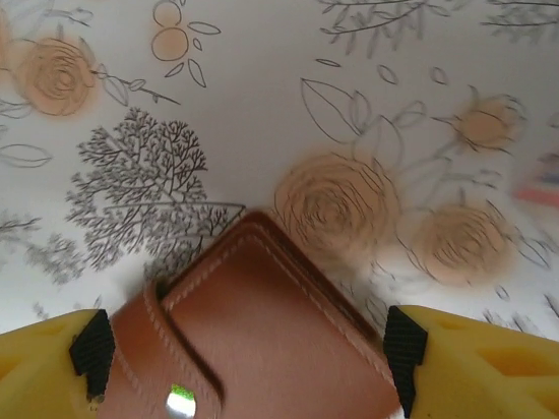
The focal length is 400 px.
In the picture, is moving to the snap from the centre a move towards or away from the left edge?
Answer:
Towards
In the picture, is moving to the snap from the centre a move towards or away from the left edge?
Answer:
Towards
